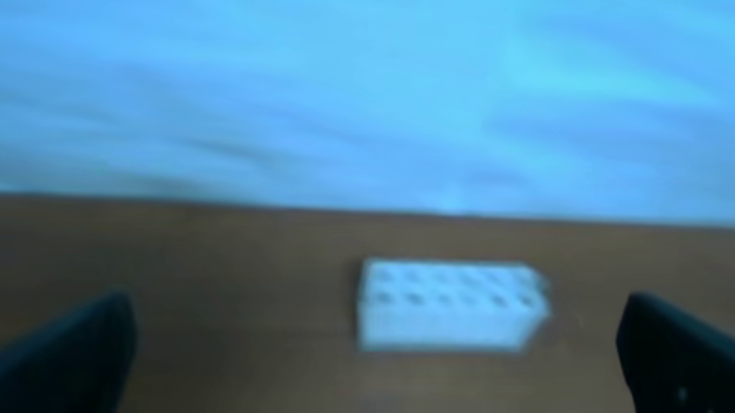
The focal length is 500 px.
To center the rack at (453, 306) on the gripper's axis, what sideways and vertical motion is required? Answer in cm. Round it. 7 cm right; 29 cm down.
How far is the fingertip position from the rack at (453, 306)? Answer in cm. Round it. 42 cm.
